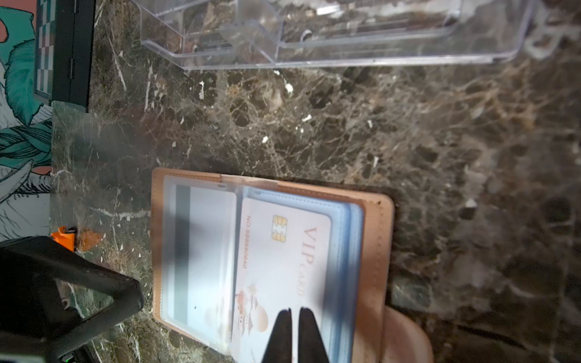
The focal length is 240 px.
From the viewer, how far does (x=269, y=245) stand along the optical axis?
0.405 ft

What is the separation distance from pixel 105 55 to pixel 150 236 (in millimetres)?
225

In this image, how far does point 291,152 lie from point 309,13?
0.211 ft

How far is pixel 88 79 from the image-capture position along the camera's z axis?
1.092ft

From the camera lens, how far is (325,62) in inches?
4.50

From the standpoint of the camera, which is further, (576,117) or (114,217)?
(114,217)

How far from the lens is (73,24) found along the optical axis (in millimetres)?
309

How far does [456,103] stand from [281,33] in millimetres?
91

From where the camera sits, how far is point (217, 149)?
16.5 centimetres

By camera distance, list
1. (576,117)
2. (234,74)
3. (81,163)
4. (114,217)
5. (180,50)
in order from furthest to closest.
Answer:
(81,163), (114,217), (180,50), (234,74), (576,117)

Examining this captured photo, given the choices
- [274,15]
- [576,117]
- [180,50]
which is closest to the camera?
[576,117]

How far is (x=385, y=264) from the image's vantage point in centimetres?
9.3

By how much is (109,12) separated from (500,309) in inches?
16.39

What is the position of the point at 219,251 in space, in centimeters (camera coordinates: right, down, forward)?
(-4.2, 3.9, 14.5)

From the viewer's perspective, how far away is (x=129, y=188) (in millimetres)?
254

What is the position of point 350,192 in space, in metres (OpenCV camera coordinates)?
(0.025, 0.005, 0.104)

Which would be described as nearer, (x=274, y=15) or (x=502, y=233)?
(x=502, y=233)

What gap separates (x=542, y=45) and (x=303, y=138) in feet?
0.283

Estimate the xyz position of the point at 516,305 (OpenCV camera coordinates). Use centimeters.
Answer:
(7.0, 3.6, 7.4)

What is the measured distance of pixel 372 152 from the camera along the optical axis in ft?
0.333

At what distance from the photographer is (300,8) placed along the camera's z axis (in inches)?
4.86

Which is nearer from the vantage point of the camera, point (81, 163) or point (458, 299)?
point (458, 299)

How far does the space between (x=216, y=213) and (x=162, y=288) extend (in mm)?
78
